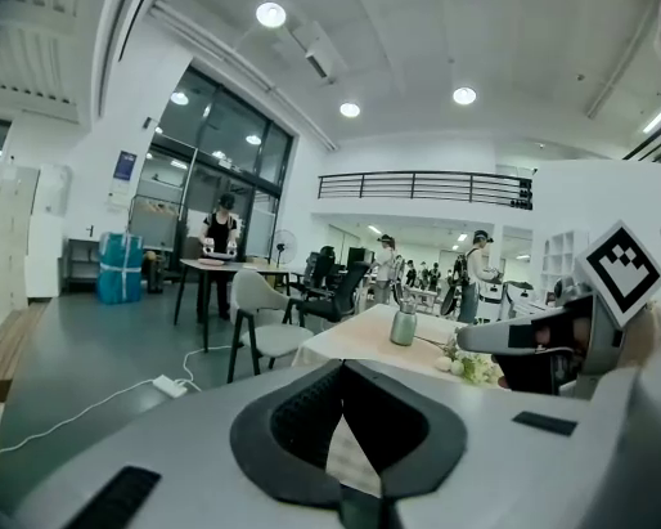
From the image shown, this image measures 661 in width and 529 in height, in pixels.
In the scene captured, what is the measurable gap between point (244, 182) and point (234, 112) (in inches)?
67.81

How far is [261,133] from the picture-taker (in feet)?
14.651

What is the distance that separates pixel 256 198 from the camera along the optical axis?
15.570ft

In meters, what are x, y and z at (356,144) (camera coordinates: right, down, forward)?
(0.826, -3.910, 5.699)

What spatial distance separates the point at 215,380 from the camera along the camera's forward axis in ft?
3.707

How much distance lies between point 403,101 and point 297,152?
3.221 m

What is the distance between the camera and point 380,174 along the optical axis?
16.942ft

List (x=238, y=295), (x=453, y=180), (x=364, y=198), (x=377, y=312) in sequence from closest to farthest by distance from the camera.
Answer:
(x=377, y=312) < (x=238, y=295) < (x=453, y=180) < (x=364, y=198)

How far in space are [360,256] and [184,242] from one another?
3470mm

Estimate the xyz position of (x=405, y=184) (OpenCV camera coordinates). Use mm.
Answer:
(2027, -2182, 4829)

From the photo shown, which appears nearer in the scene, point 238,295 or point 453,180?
point 238,295

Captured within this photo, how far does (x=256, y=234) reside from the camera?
192.86 inches

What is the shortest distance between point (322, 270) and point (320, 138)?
4.951 m

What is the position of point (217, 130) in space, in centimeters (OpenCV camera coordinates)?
(-250.9, -294.7, 347.7)

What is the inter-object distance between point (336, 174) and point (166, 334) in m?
5.854

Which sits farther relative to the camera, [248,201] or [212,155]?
[248,201]

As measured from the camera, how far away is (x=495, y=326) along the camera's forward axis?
149mm

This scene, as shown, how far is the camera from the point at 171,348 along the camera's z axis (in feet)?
4.377

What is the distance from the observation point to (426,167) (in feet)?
15.076

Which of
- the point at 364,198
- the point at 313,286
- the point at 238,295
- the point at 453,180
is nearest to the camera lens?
the point at 238,295

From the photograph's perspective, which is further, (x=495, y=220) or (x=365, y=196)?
(x=365, y=196)

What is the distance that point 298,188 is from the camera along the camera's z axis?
5578 mm

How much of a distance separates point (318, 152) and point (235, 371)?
650.8 cm
